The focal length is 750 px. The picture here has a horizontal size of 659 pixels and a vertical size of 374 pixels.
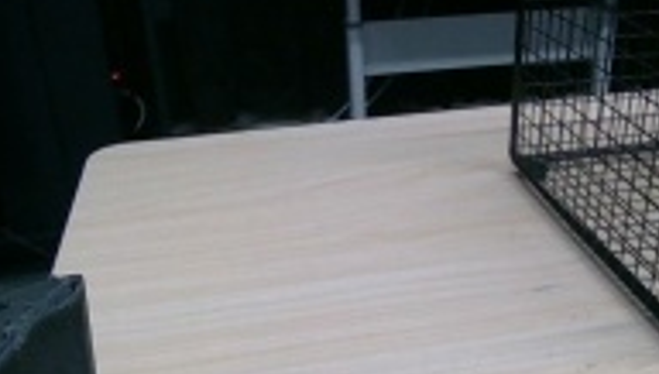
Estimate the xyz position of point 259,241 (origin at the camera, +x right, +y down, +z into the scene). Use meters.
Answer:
(-0.036, 0.030, 0.397)

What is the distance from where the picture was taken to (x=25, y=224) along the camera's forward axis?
5.038ft

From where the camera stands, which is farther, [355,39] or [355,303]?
[355,39]

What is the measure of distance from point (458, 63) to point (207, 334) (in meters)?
1.840

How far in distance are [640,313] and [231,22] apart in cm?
193.9

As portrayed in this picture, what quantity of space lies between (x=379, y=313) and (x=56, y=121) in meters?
1.290

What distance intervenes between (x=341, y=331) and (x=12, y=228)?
1370 mm

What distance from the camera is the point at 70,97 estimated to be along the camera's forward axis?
4.847ft

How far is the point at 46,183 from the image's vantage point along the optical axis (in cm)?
152.1

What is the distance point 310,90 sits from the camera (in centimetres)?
225.4

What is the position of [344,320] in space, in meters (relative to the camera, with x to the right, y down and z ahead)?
(0.007, 0.059, 0.325)

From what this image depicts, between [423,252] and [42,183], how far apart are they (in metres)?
1.295

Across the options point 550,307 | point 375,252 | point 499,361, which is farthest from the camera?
point 375,252

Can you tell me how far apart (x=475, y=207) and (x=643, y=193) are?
0.100 meters

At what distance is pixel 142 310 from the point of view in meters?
0.345

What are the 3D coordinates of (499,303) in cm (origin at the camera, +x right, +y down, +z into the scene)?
(7.6, 5.2, 32.7)

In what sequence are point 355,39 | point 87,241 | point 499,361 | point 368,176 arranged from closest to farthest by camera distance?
point 499,361 < point 87,241 < point 368,176 < point 355,39

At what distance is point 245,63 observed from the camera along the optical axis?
86.23 inches

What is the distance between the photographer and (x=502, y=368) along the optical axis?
285 mm

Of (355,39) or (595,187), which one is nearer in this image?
(595,187)

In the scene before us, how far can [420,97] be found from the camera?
7.427 ft

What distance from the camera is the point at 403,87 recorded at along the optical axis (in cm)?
223.8

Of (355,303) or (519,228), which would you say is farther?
(519,228)
